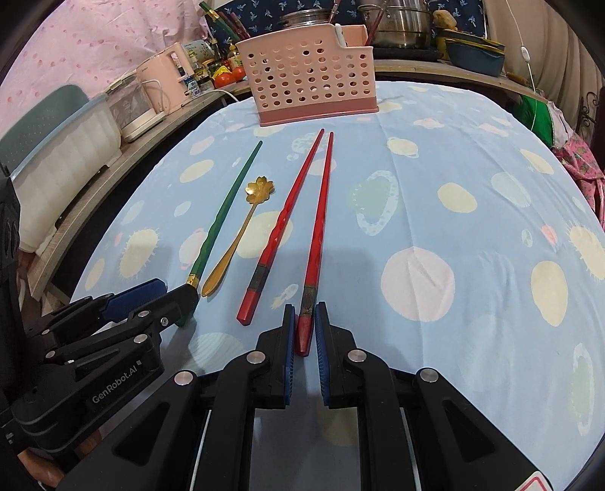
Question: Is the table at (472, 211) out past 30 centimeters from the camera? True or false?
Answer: false

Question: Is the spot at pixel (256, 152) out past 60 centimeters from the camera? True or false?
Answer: false

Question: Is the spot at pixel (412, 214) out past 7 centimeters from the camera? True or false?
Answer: true

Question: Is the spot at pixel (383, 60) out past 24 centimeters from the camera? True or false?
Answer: true

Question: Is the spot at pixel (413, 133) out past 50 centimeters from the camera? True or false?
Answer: false

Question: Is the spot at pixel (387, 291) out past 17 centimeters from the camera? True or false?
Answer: false

